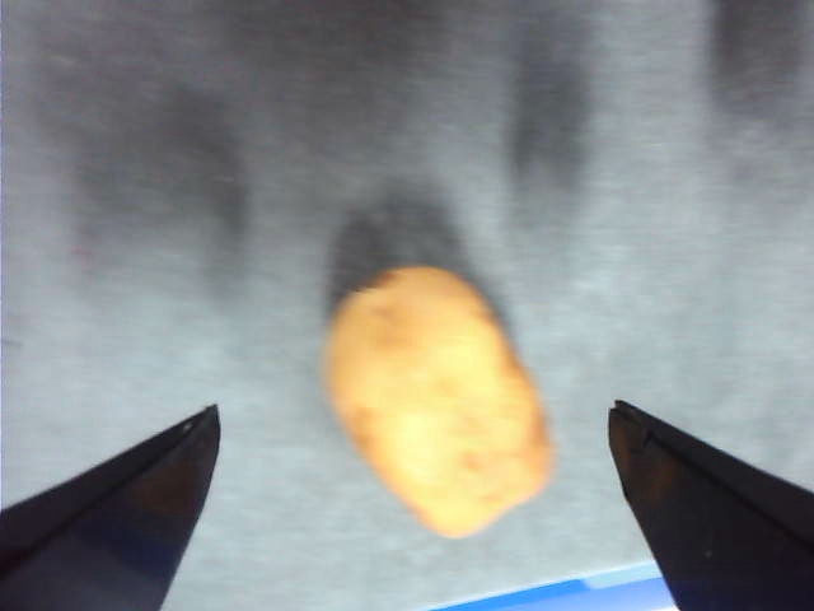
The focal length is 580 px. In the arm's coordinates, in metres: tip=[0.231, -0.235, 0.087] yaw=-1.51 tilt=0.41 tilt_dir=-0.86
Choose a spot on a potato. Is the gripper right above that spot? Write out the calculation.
Potato: pixel (434, 397)
Where the gripper would land: (382, 391)
Gap right in the image ≈ 0.014 m
Gap up in the image ≈ -0.003 m
Image right, in the arm's axes = (cos(yaw), sin(yaw)) = (cos(-1.51), sin(-1.51)) = (0.061, -0.998)
Image up, in the arm's axes = (-sin(yaw), cos(yaw)) = (0.998, 0.061)
Move = gap right * image right + gap up * image up = 0.014 * (0.061, -0.998) + (-0.003) * (0.998, 0.061) = (-0.002, -0.014) m
New position = tip + move = (0.231, -0.235) + (-0.002, -0.014) = (0.229, -0.249) m
Distance to move = sqrt((-0.002)^2 + (-0.014)^2) = 0.014 m
Lined up (within 0.02 m)? 0.014 < 0.02, so yes
